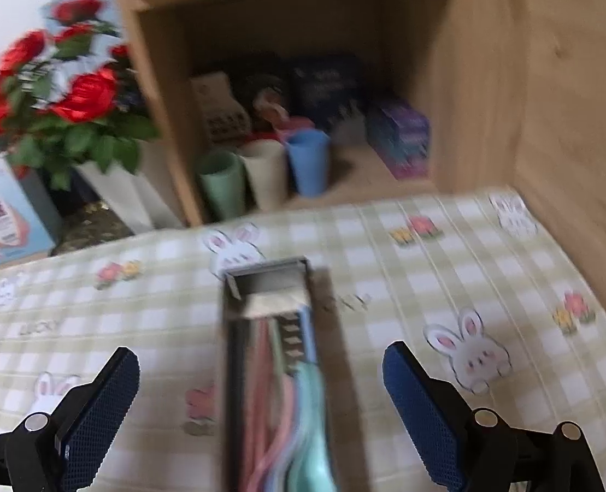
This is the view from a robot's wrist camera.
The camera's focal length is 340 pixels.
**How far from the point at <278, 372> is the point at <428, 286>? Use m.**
0.196 metres

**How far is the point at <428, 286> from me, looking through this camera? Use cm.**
37.4 centimetres

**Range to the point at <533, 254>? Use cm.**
39.4 centimetres

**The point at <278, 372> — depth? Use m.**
0.308 metres

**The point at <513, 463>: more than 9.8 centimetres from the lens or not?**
no

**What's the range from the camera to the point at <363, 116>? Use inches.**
27.6 inches

